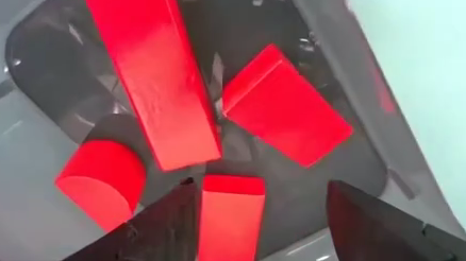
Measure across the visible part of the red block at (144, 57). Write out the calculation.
Physical size ≈ 3.1 cm
Edge pixels: (116, 68), (188, 43)
Apparent size = √((188 − 116)² + (68 − 43)²) = 76 px
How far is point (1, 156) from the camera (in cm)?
17.6
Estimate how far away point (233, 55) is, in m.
0.155
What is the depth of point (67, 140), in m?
0.172
